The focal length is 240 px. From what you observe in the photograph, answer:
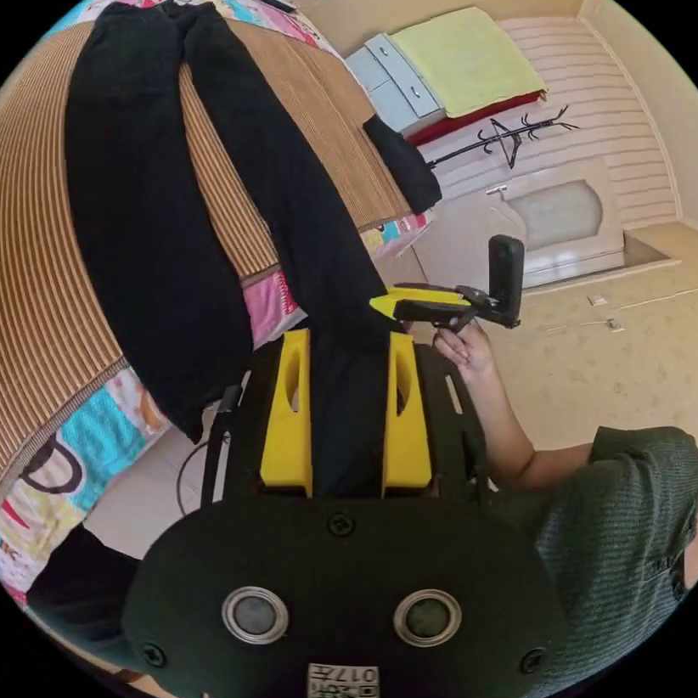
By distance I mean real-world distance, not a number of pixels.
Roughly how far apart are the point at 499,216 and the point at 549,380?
1776mm

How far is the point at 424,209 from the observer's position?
78.6 centimetres

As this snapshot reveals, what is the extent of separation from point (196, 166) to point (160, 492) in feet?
3.087

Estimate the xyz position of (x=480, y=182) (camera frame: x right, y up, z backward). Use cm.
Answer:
(118.8, 149.0, -164.3)

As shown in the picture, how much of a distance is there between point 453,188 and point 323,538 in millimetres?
2546

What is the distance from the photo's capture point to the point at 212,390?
0.871 feet

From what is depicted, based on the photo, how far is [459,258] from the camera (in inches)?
87.55

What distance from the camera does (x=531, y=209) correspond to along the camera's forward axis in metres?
1.553

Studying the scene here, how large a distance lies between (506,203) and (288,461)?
99.56 inches

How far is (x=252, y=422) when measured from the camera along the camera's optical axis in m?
0.077

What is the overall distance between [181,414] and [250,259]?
20.7cm

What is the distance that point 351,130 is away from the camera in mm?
536

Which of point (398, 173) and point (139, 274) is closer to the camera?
point (139, 274)

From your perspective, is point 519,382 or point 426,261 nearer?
point 519,382

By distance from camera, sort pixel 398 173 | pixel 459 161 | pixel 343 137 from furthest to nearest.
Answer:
pixel 459 161
pixel 398 173
pixel 343 137

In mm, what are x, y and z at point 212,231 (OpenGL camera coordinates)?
(-157, 133, -228)

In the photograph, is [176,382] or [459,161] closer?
[176,382]

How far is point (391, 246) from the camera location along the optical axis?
0.616 meters

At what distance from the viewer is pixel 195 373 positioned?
23.0 centimetres

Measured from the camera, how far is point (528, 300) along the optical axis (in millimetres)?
1304

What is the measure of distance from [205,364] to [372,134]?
85.5 centimetres

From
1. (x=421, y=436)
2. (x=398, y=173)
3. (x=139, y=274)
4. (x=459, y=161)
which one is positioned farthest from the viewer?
(x=459, y=161)

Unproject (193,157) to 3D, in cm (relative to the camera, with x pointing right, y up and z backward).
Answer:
(-21.2, 25.4, -21.6)
